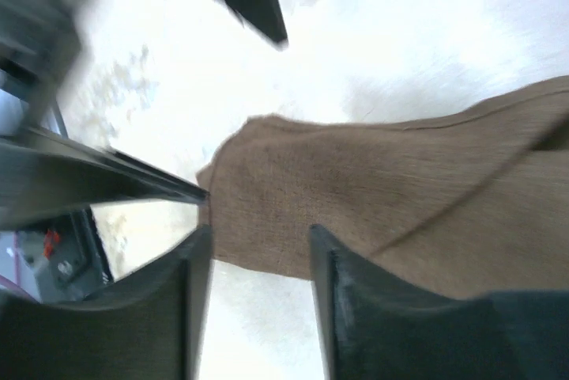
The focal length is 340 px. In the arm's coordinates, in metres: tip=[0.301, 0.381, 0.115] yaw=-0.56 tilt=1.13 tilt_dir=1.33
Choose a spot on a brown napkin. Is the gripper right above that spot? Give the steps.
Brown napkin: pixel (452, 194)
Going straight down, the gripper lands at: (346, 236)
Gap right in the image: about 0.067 m
Gap up in the image: about 0.024 m
Image right, in the arm's axes = (cos(yaw), sin(yaw)) = (cos(-0.56), sin(-0.56)) = (0.847, -0.531)
Image up, in the arm's axes = (-sin(yaw), cos(yaw)) = (0.531, 0.847)
Move = gap right * image right + gap up * image up = 0.067 * (0.847, -0.531) + 0.024 * (0.531, 0.847) = (0.069, -0.015) m
Target = tip + move = (0.301, 0.381) + (0.069, -0.015) = (0.370, 0.366) m
Distance to move = sqrt(0.069^2 + (-0.015)^2) = 0.071 m
Lined up (within 0.02 m)? 0.071 >= 0.02, so no
